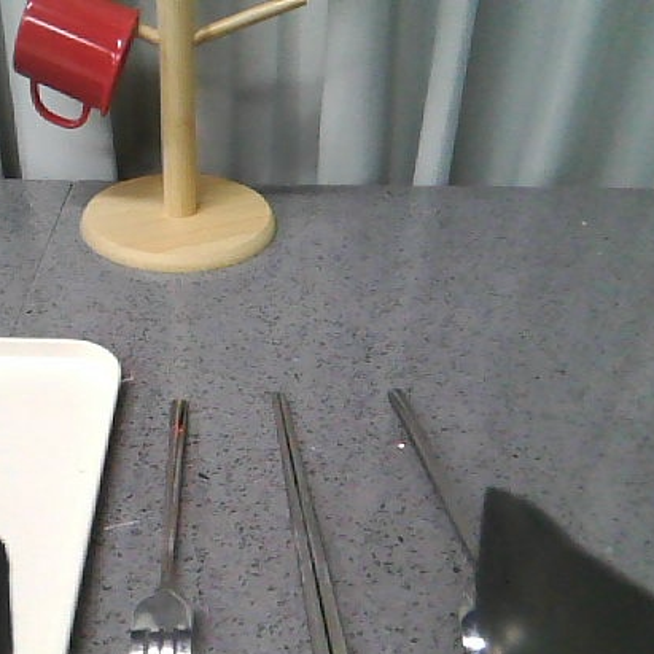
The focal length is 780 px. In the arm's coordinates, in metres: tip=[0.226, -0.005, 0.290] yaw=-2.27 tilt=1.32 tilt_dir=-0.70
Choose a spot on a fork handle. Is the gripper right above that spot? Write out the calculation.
Fork handle: pixel (180, 406)
Where the gripper would land: below the image
Error right in the image ≈ -0.038 m
Error up in the image ≈ 0.262 m
Image right, in the arm's axes = (cos(yaw), sin(yaw)) = (cos(-2.27), sin(-2.27)) = (-0.644, -0.765)
Image up, in the arm's axes = (-sin(yaw), cos(yaw)) = (0.765, -0.644)
Move = error right · image right + error up · image up = -0.038 · (-0.644, -0.765) + 0.262 · (0.765, -0.644) = (0.225, -0.140) m
Target = tip + move = (0.226, -0.005) + (0.225, -0.140) = (0.451, -0.145) m
Distance to move = √(0.225² + (-0.140)²) = 0.265 m
Lined up (within 0.02 m)? 0.265 ≥ 0.02, so no
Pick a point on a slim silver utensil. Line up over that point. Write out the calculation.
Slim silver utensil: pixel (163, 619)
Where the gripper would land: below the image
Error right in the image ≈ -0.037 m
Error up in the image ≈ 0.120 m
Image right, in the arm's axes = (cos(yaw), sin(yaw)) = (cos(-2.27), sin(-2.27)) = (-0.644, -0.765)
Image up, in the arm's axes = (-sin(yaw), cos(yaw)) = (0.765, -0.644)
Move = error right · image right + error up · image up = -0.037 · (-0.644, -0.765) + 0.120 · (0.765, -0.644) = (0.116, -0.049) m
Target = tip + move = (0.226, -0.005) + (0.116, -0.049) = (0.342, -0.054) m
Distance to move = √(0.116² + (-0.049)²) = 0.126 m
Lined up already (within 0.02 m)? 0.126 ≥ 0.02, so no
